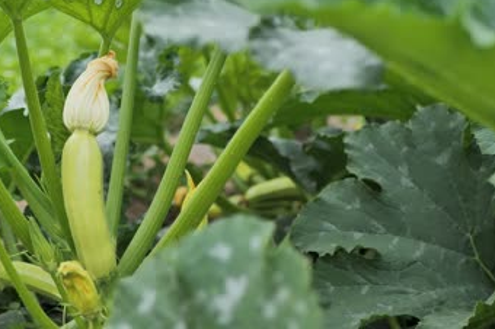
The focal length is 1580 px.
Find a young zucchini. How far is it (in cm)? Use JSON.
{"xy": [88, 166], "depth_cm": 165.3}
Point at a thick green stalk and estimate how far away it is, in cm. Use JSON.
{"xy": [173, 169], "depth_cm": 170.1}
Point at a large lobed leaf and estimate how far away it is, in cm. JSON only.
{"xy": [104, 0], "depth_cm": 178.1}
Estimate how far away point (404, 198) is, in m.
1.796
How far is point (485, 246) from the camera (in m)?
1.773
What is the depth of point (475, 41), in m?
1.228
